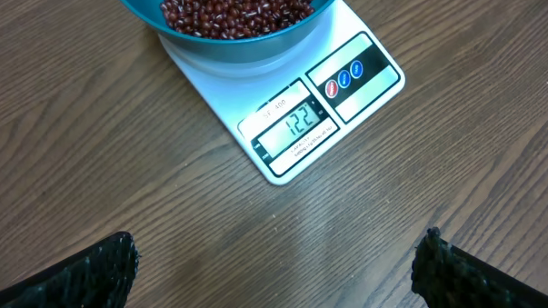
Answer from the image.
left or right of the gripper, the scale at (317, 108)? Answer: right
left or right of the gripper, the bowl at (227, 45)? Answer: left
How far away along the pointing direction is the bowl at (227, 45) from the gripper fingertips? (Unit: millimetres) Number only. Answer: 107
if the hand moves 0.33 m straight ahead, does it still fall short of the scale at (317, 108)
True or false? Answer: false
